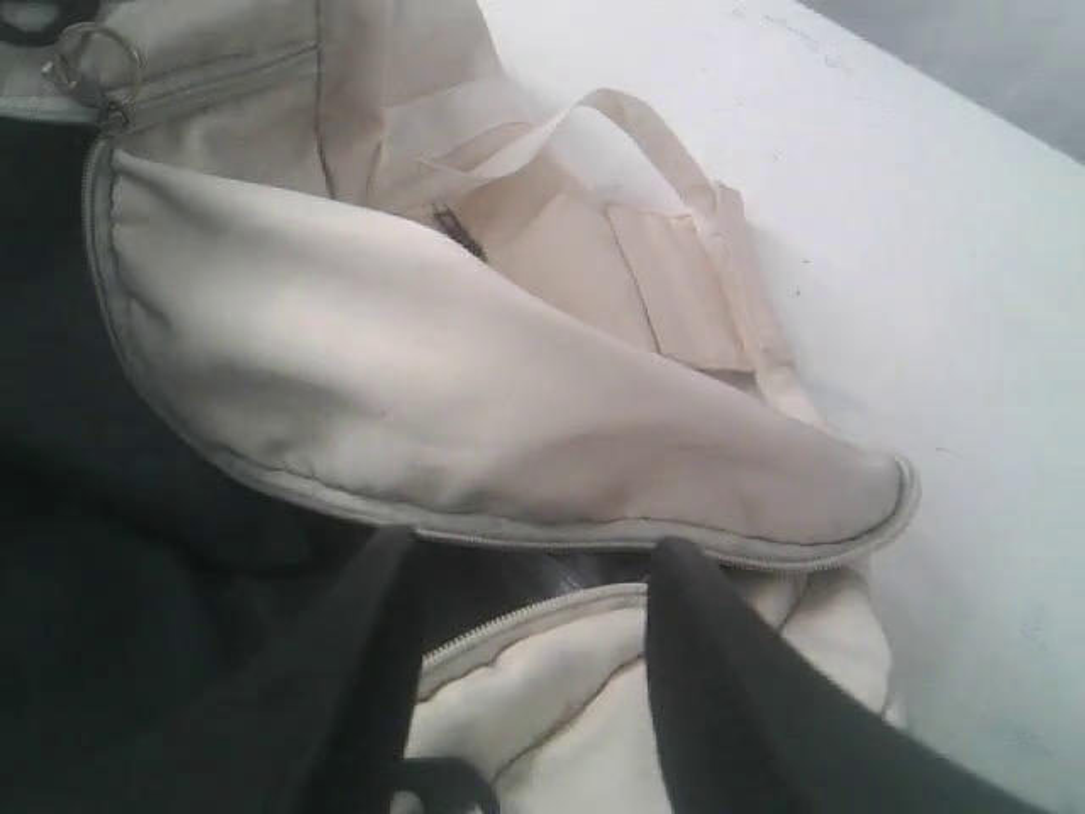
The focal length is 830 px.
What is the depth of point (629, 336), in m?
0.399
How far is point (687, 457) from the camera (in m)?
0.276
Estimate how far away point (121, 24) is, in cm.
34.2
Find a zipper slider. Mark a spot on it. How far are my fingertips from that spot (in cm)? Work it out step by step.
Where the fingertips would meet: at (537, 594), depth: about 12.0 cm
Zipper slider: at (73, 83), depth: about 33.5 cm
Ahead = object depth - fingertip depth = 33.5 - 12.0 = 21.5 cm
Right of the fingertips: about -18.5 cm
Down from the fingertips: about -14.6 cm
Distance = sqrt(ahead^2 + right^2 + down^2) = sqrt(21.5^2 + (-18.5)^2 + (-14.6)^2) = 31.9 cm
